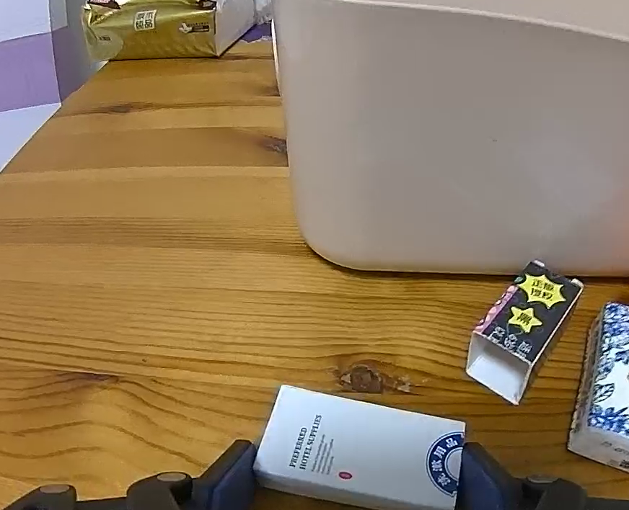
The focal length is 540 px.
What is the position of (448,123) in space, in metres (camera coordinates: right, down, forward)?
(0.043, -0.044, 0.171)

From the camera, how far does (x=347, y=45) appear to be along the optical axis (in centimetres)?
15.9

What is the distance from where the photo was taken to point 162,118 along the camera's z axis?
0.353 meters

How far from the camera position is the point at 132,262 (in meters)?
0.242

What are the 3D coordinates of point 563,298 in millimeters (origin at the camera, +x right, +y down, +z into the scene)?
(96, 15, 195)

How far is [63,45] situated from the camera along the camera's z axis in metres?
0.576

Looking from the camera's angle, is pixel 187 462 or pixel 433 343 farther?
pixel 433 343

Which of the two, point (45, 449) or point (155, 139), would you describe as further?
point (155, 139)

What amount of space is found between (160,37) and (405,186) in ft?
1.097

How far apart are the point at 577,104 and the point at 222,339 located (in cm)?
15.4

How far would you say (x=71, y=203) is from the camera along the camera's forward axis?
281 mm

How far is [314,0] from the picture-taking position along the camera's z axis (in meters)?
0.155

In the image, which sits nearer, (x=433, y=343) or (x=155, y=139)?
(x=433, y=343)

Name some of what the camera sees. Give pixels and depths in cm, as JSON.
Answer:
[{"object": "beige bin", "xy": [503, 143], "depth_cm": 17.5}, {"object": "white box", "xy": [362, 451], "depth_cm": 14.8}, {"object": "desk", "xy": [106, 302], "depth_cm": 22.3}]

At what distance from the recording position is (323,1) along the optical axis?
0.153 metres

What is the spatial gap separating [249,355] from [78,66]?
22.64 inches

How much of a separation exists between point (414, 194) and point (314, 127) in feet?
0.142

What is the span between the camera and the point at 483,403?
0.182 m
